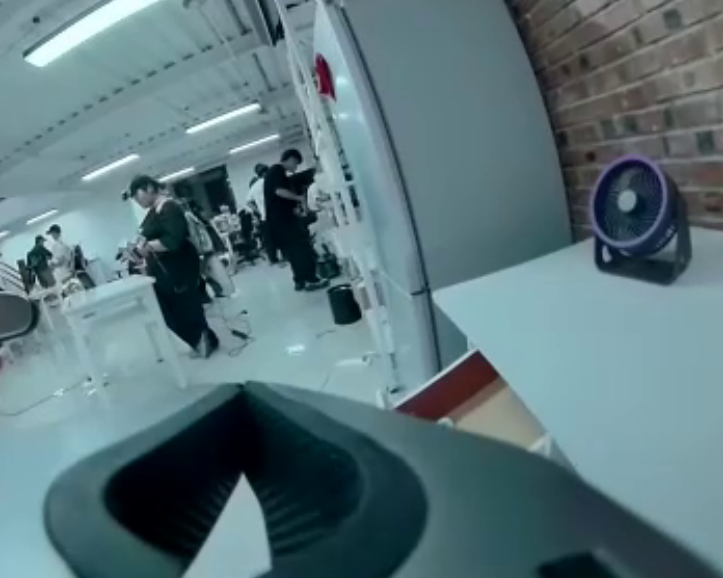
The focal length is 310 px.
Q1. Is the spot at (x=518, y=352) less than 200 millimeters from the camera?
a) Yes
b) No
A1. b)

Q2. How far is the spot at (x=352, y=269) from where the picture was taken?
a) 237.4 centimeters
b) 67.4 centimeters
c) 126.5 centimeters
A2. a)

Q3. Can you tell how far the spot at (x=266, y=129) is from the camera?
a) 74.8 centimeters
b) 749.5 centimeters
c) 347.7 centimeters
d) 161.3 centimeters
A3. c)

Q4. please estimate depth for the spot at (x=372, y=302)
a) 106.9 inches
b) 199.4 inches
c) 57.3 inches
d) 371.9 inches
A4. c)

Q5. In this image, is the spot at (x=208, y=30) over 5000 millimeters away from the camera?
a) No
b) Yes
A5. a)

